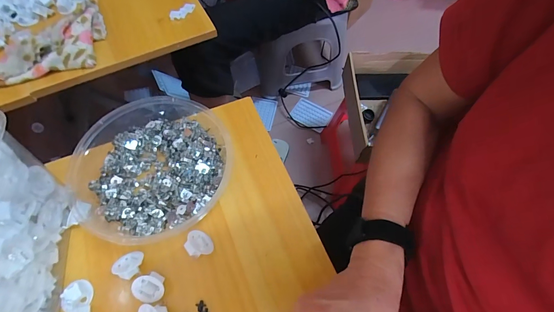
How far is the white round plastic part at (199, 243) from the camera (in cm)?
32.8
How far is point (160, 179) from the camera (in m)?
0.336
